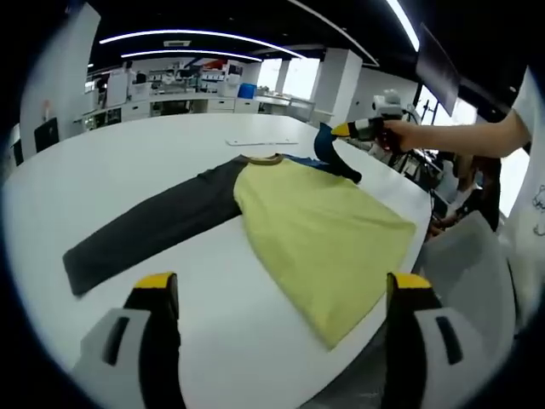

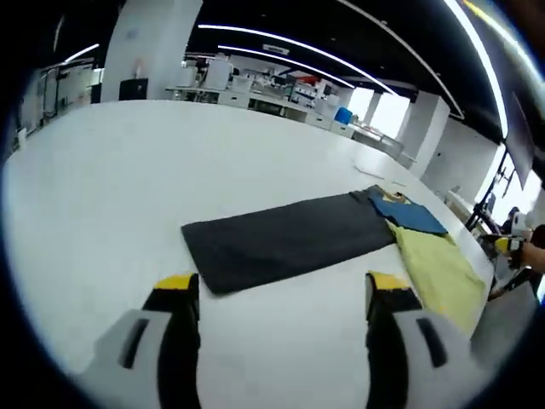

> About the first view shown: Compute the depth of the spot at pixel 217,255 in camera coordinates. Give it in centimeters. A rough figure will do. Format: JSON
{"answer_cm": 22}
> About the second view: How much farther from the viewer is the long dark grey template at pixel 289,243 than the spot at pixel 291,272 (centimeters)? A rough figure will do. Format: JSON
{"answer_cm": 3}
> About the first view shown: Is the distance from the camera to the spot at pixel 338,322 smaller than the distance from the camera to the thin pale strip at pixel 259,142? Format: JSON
{"answer": true}
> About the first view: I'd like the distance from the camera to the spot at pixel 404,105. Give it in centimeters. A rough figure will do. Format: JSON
{"answer_cm": 356}
